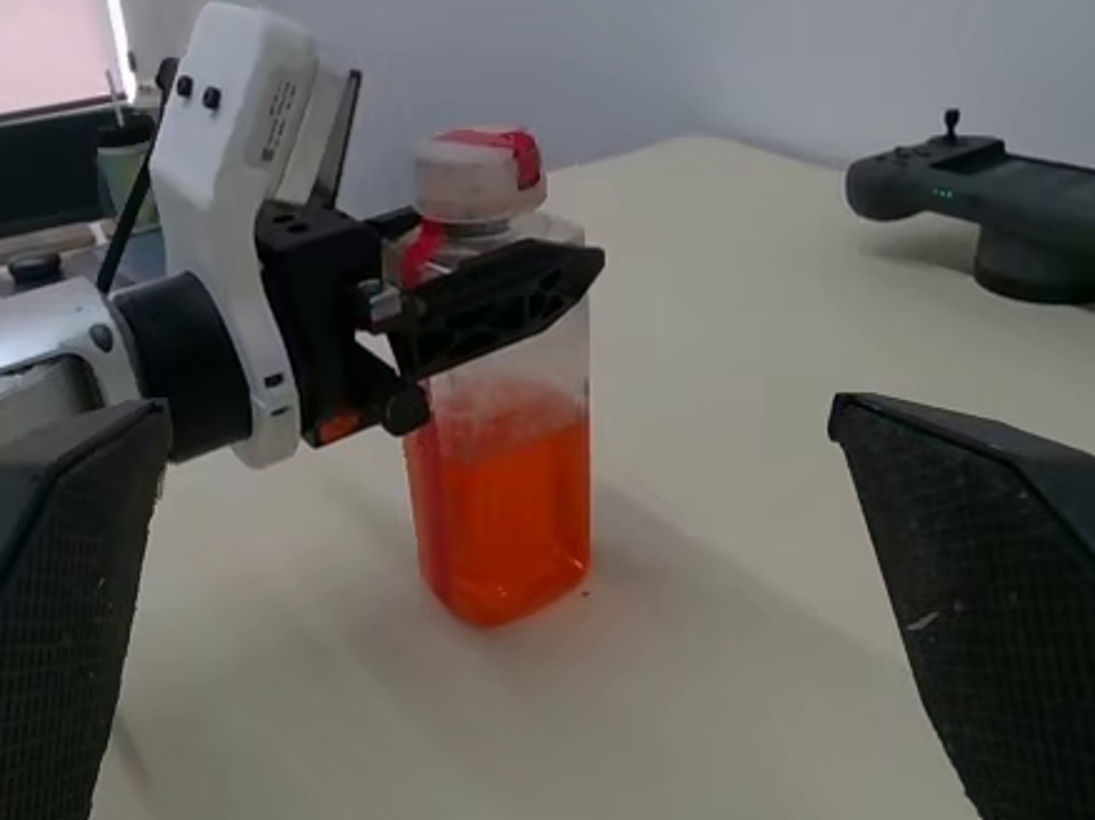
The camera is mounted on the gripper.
which one closer to camera, the bottle seen at (498, 468) or the cap seen at (476, 173)? Answer in a sentence.
Answer: Pretty sure it's the cap.
Would the cap seen at (476, 173) make it through a 3 in-wide passage?
Answer: Yes.
